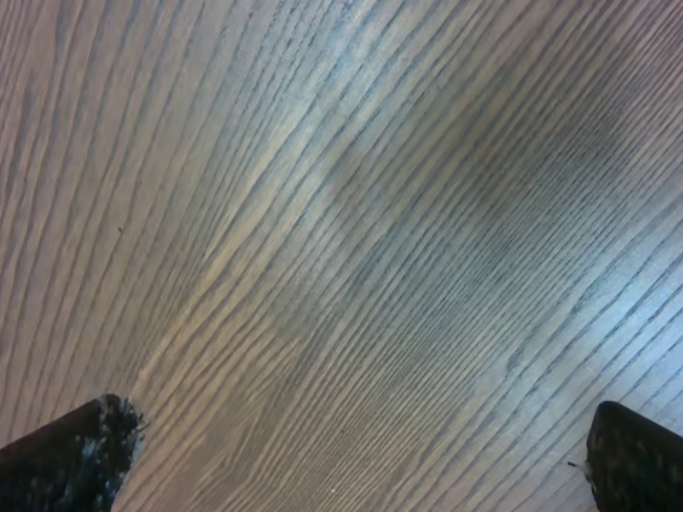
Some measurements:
(1) i need the depth for point column 503, row 334
Tell me briefly.
Solution: Estimated at 9.6 inches.
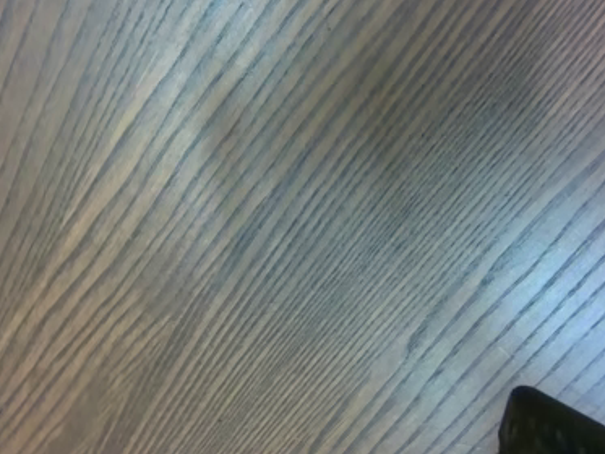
(2) i need the depth for point column 510, row 104
Tell me briefly.
Solution: Estimated at 8.7 inches.
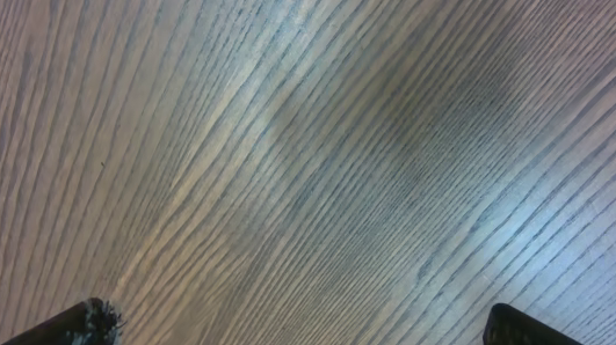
(3) i need the depth for point column 529, row 246
Tell me briefly.
Solution: Estimated at 9.4 inches.
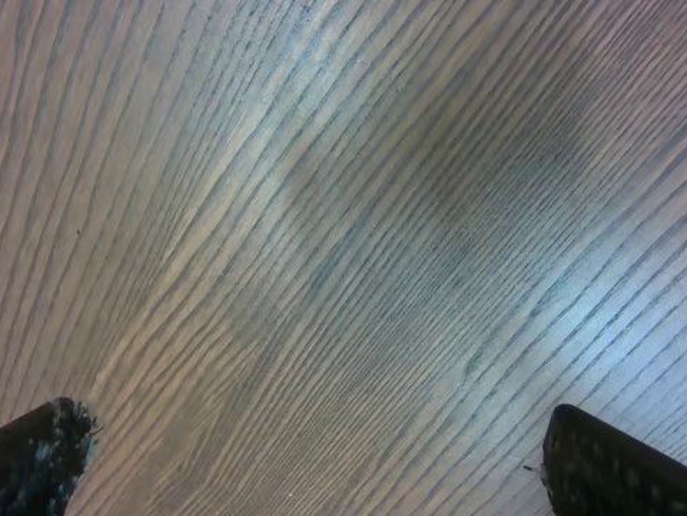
(4) i need the depth for point column 148, row 306
Tell me briefly.
Solution: Estimated at 10.3 inches.
